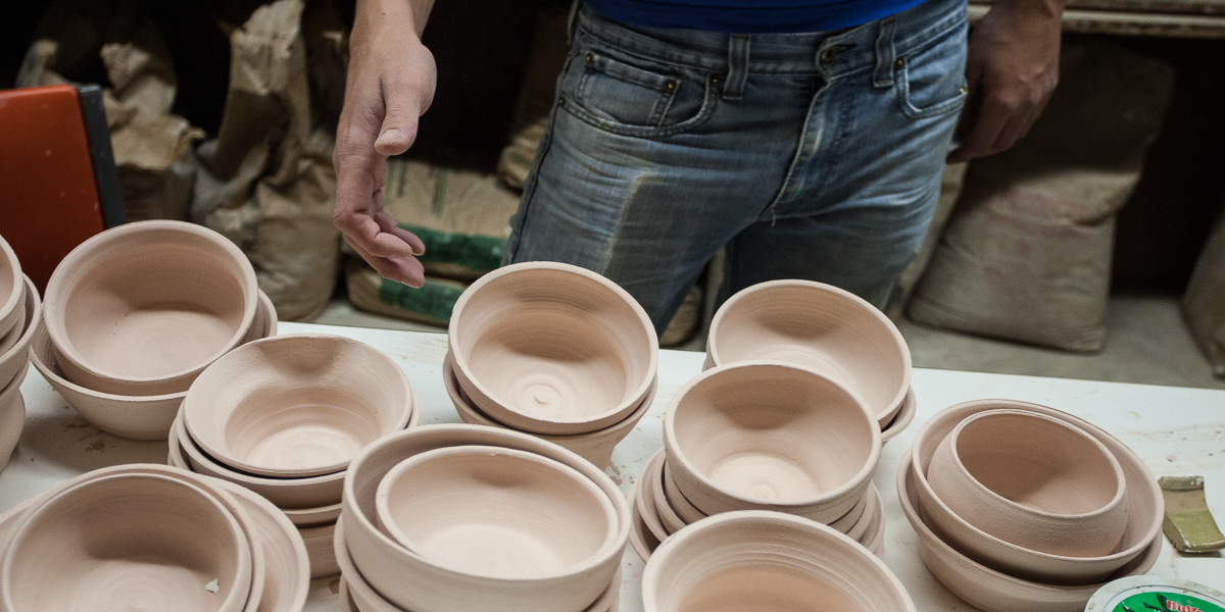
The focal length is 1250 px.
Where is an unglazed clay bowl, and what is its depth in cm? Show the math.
Pixel: (495, 512)
Edges: (375, 497), (618, 528)
Apparent size = √((618 − 375)² + (528 − 497)²) = 245 px
Physical size ≈ 15.5 cm
Distance = focal length × physical size ÷ apparent size = 1250 × 15.5 ÷ 245 = 79.1 cm
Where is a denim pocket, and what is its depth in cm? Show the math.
Pixel: (633, 93)
Edges: (564, 80), (711, 109)
Apparent size = √((711 − 564)² + (109 − 80)²) = 150 px
Physical size ≈ 12.6 cm
Distance = focal length × physical size ÷ apparent size = 1250 × 12.6 ÷ 150 = 105.0 cm
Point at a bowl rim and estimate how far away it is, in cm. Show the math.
Pixel: (796, 504)
Edges: (664, 421), (880, 455)
Apparent size = √((880 − 664)² + (455 − 421)²) = 219 px
Physical size ≈ 14.1 cm
Distance = focal length × physical size ÷ apparent size = 1250 × 14.1 ÷ 219 = 80.5 cm
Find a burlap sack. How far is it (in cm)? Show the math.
Pixel: (1048, 209)
Edges: (980, 332), (1137, 55)
Apparent size = √((1137 − 980)² + (332 − 55)²) = 318 px
Physical size ≈ 50.8 cm
Distance = focal length × physical size ÷ apparent size = 1250 × 50.8 ÷ 318 = 199.7 cm
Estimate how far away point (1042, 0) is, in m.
1.120
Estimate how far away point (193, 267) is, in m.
0.974
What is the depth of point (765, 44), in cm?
101.6
